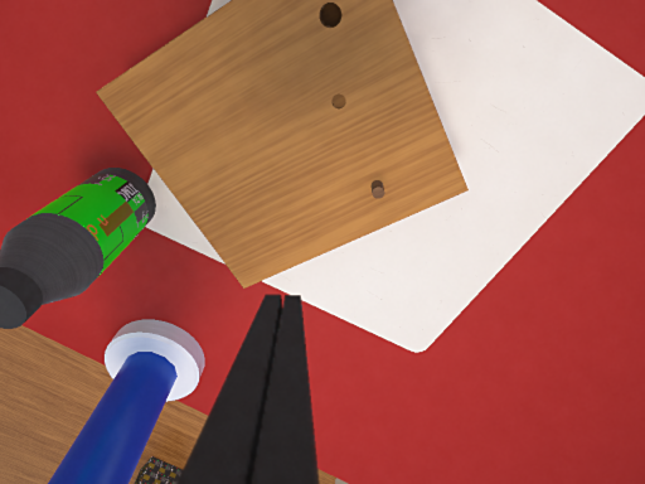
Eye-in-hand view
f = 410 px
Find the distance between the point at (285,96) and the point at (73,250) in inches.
~5.8 inches
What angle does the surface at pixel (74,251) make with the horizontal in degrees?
~66 degrees
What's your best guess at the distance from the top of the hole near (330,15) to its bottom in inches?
~0.9 inches
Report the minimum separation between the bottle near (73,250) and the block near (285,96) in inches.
~1.5 inches
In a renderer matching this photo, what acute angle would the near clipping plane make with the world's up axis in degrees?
~60 degrees
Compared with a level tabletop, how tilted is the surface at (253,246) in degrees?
~0 degrees
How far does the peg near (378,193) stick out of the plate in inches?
~0.5 inches
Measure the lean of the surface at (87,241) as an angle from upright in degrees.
~0 degrees
